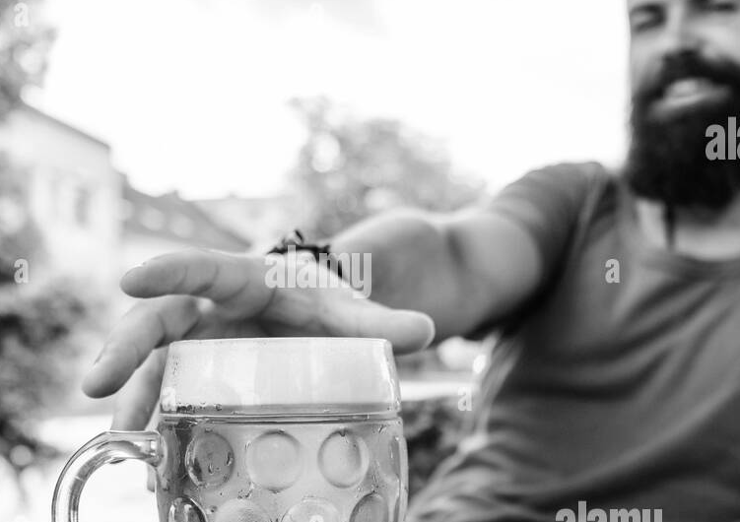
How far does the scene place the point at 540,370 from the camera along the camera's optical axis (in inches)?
57.3

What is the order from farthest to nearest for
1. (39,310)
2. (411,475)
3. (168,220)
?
(168,220) > (39,310) > (411,475)

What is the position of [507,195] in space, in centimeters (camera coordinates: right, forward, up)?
(19, 153, 9)

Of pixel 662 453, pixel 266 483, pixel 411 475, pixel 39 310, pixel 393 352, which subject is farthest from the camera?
pixel 39 310

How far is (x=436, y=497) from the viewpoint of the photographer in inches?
57.5

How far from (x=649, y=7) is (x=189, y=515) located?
1318 millimetres

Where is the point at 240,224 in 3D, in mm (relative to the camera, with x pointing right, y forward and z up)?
(-560, 4783, 159)

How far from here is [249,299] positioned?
0.74 metres

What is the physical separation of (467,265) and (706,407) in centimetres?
34

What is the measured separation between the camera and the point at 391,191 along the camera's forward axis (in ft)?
14.4

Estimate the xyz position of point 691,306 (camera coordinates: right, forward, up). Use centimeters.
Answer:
(42, 147, -6)

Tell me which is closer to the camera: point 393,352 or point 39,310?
point 393,352

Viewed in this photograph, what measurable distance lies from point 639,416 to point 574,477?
13cm

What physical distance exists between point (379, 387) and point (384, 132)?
13.3 feet

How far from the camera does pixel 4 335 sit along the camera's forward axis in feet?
13.9

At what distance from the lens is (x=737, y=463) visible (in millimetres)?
1349

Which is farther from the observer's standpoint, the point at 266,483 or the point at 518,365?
the point at 518,365

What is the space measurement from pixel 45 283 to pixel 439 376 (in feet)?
5.50

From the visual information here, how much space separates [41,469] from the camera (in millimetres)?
4343

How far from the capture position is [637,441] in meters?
1.39

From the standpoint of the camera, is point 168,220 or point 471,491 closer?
point 471,491

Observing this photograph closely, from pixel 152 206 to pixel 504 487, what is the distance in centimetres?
411

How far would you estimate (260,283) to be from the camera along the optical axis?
73 cm
